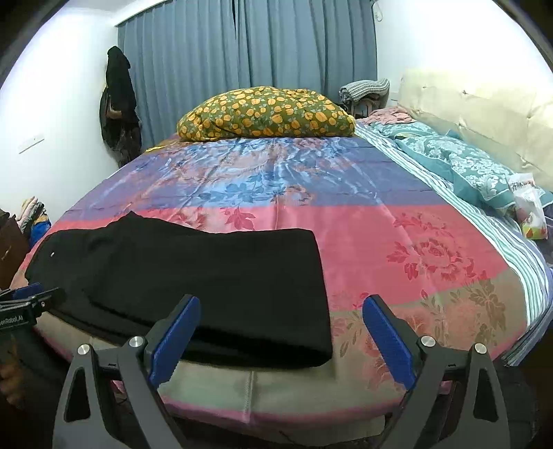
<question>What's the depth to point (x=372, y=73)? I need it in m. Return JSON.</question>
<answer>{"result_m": 1.809}</answer>
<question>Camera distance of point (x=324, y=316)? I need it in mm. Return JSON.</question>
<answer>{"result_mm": 199}</answer>
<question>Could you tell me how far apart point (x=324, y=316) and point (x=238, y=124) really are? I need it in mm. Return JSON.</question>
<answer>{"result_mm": 1000}</answer>
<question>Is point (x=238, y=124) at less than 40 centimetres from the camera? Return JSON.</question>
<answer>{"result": false}</answer>
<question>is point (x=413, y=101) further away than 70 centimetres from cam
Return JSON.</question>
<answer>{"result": true}</answer>
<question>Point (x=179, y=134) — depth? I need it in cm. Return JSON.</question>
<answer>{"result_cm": 104.1}</answer>
